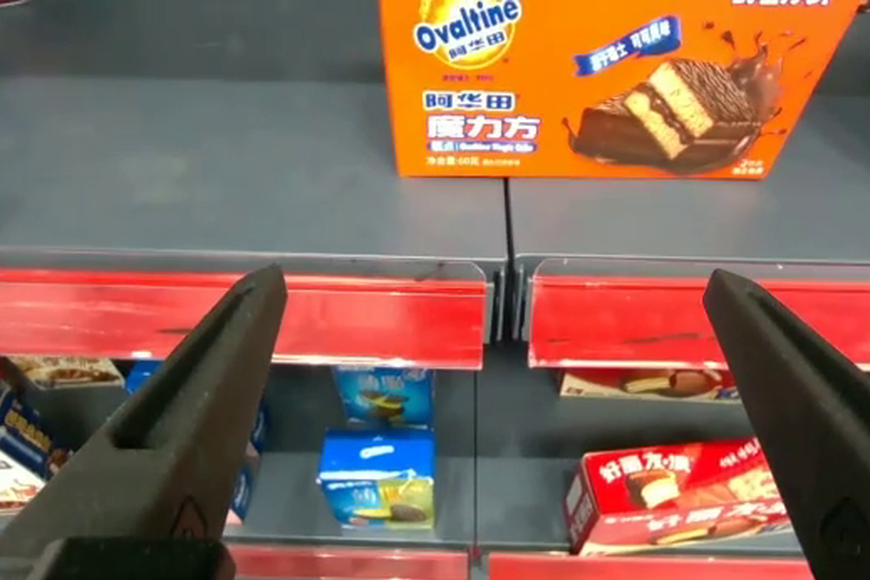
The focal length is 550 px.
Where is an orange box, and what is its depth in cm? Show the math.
Location: (614, 84)
Edges: (388, 90), (812, 90)
Apparent size = 812 − 388 = 424 px
Physical size ≈ 17.7 cm
Distance from the camera = focal length × physical size ÷ apparent size = 550 × 17.7 ÷ 424 = 23.0 cm
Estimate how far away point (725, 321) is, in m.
0.116
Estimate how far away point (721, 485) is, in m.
0.480
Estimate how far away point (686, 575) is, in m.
0.550
